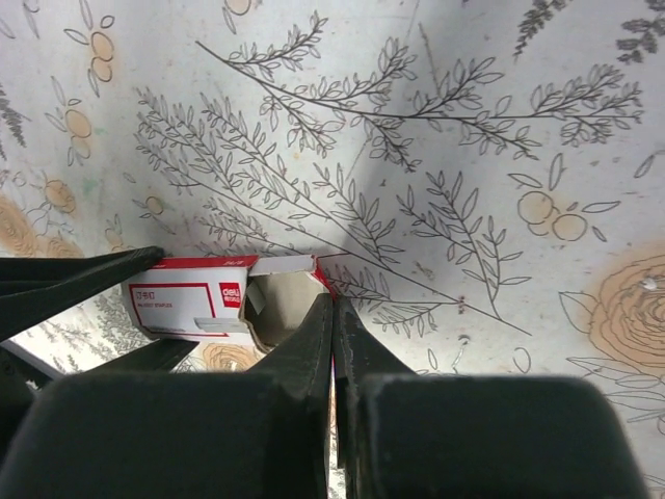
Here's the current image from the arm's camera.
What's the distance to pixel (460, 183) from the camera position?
Estimated at 11.5 centimetres.
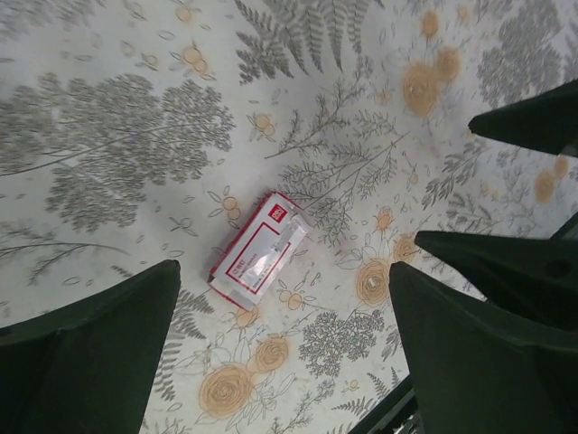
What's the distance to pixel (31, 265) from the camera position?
Estimated at 19.2 centimetres.
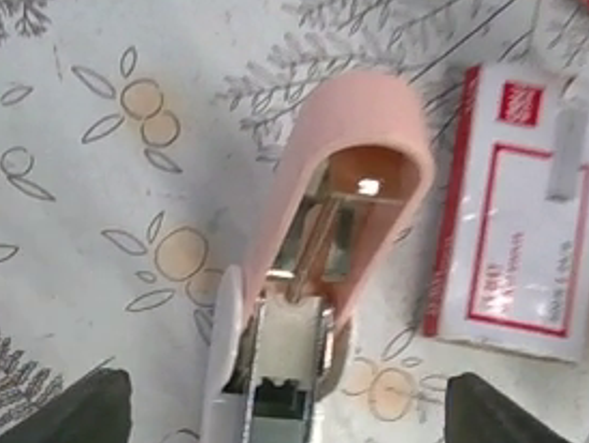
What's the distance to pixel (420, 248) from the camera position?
Estimated at 20.7 centimetres.
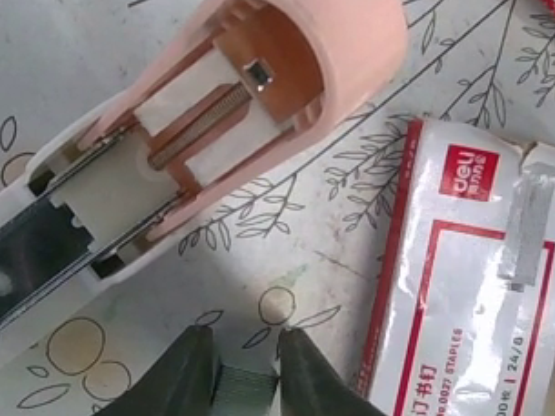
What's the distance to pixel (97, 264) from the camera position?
Estimated at 13.5 centimetres.
